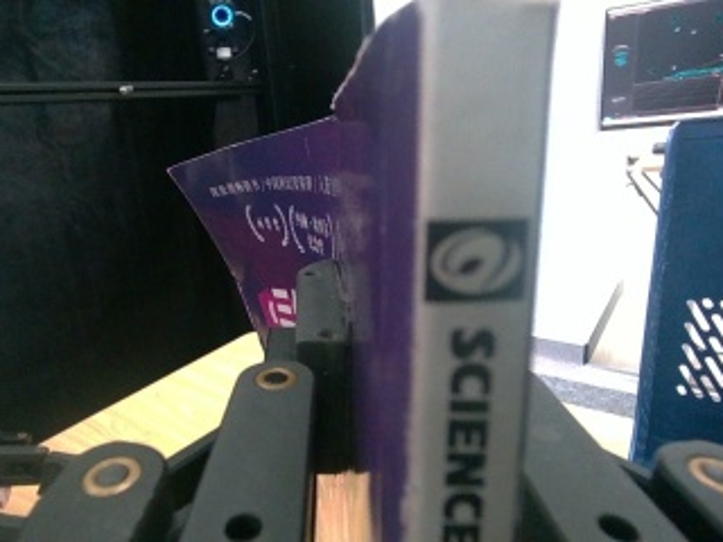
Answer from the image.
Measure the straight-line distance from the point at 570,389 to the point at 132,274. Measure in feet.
4.7 feet
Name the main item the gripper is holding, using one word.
Book
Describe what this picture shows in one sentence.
A dark gripper holds a purple book with a pale spine above a light wooden surface, with a black backdrop, a screen and a blue perforated object in the background.
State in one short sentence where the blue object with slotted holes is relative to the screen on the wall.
The blue object is below the screen.
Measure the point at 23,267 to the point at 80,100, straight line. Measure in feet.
1.4 feet
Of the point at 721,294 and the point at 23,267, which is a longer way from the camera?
The point at 23,267
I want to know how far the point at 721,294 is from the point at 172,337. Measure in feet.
4.6 feet
